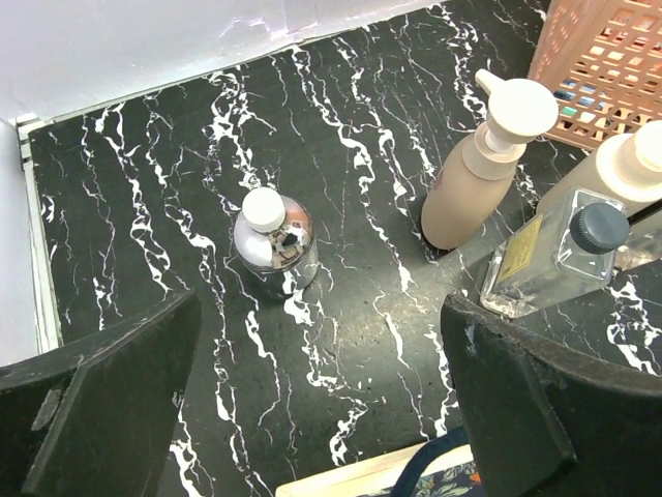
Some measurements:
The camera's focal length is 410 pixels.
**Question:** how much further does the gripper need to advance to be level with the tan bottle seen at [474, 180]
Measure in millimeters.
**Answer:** Approx. 187 millimeters

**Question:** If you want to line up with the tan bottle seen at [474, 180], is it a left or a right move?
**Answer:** Right

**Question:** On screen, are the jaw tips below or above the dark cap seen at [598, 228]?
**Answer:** Below

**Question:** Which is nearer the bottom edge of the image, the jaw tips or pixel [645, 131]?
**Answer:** The jaw tips

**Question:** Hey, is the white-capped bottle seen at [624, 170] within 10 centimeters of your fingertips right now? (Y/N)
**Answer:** N

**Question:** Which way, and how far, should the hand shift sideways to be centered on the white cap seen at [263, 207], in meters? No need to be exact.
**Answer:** Left 0.04 meters

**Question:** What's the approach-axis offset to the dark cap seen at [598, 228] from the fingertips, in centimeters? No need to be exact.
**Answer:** Approx. 11 centimeters

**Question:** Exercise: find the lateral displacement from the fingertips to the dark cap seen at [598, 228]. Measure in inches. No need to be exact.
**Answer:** Right 8 inches

